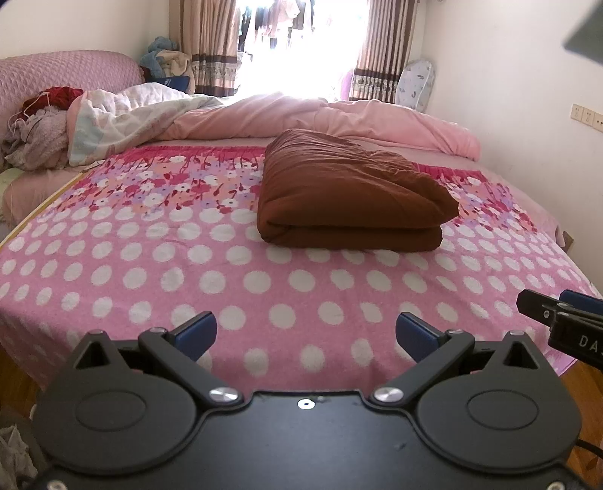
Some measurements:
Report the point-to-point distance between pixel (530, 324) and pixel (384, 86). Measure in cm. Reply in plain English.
Approximately 272.8 cm.
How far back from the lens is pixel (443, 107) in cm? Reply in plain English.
Estimated at 211.0 cm.
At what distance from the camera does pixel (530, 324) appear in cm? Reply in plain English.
That's 29.4 cm.
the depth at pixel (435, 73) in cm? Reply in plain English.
213.7 cm, roughly.
